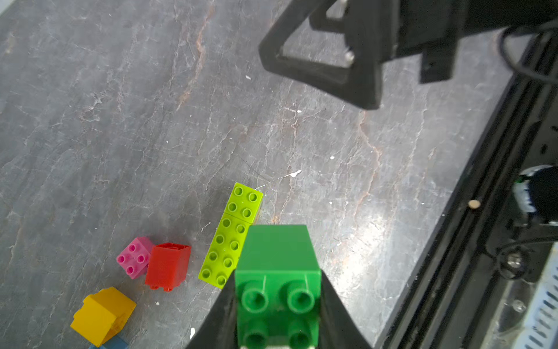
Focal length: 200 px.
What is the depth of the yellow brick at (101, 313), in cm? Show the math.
Physical span ≈ 5.2 cm
Opposite edges: (83, 300), (122, 329)
Apparent span = √((122 − 83)² + (329 − 300)²) = 49 px
Depth = focal length × physical span / apparent span = 200 × 5.2 / 49 = 21.2 cm
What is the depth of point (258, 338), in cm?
7.4
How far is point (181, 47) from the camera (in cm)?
29.7
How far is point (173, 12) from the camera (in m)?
0.31
